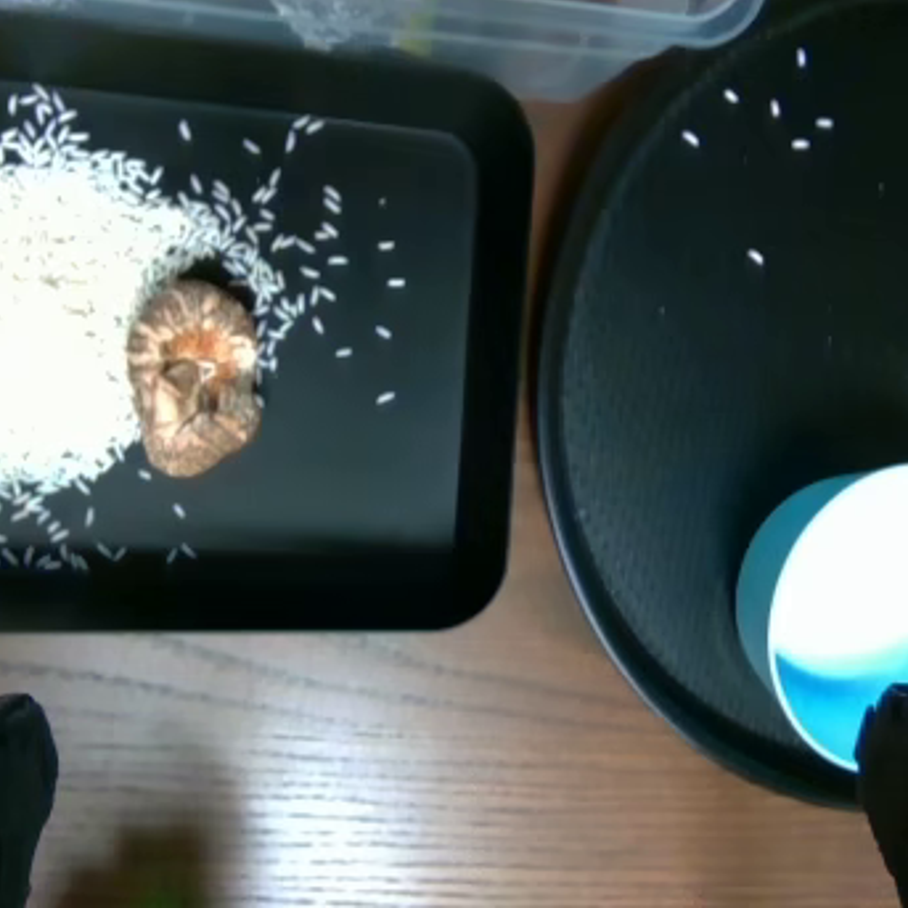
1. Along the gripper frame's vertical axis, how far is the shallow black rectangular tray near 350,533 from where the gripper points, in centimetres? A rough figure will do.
The gripper should go 10 cm down.
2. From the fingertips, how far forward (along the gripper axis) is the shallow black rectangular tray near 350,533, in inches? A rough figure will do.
I'd say 8 in.
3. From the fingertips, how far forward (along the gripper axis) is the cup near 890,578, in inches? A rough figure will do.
I'd say 9 in.
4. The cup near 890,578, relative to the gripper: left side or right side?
My answer: right.
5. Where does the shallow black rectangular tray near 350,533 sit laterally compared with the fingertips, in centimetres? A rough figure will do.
Estimate: 4 cm left.
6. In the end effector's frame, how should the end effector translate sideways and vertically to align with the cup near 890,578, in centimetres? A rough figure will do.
Shift 18 cm right and 14 cm down.
